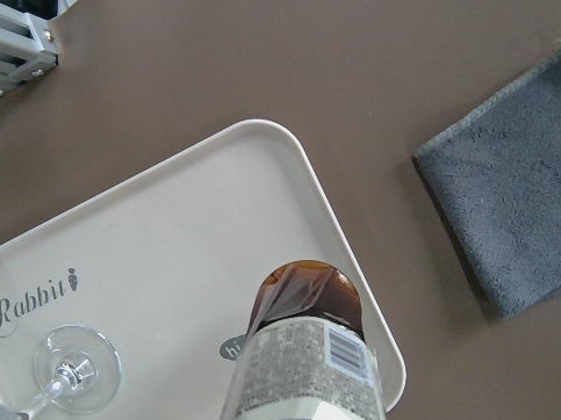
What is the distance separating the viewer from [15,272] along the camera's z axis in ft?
1.295

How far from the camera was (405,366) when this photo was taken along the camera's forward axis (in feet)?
1.226

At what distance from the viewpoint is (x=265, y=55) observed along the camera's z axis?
36.0 centimetres

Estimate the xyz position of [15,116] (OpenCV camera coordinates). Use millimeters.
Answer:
(-191, -68, 382)

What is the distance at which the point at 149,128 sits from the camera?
1.224ft

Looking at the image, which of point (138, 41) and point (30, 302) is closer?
point (138, 41)

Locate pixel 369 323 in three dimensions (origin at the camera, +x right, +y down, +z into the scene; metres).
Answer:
(0.061, 0.078, 0.371)

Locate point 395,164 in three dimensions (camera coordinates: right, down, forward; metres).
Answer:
(0.075, -0.030, 0.360)

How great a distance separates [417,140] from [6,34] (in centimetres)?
26.1

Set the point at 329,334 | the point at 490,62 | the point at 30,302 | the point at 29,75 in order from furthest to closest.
the point at 30,302
the point at 29,75
the point at 490,62
the point at 329,334

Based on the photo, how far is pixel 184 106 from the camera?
0.369 m

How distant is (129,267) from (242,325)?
9.2 cm

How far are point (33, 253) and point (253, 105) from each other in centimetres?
19.8

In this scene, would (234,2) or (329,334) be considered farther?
(234,2)

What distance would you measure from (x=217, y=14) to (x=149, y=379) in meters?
0.265

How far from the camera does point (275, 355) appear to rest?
0.652ft

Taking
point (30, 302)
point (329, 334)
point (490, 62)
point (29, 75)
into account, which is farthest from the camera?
point (30, 302)

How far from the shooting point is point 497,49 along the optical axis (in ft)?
1.135

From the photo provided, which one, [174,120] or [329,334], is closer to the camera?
[329,334]

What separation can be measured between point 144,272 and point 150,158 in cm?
8.2

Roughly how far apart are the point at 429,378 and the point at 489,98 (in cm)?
19.1

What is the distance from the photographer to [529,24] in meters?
0.343

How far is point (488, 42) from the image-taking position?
346 millimetres
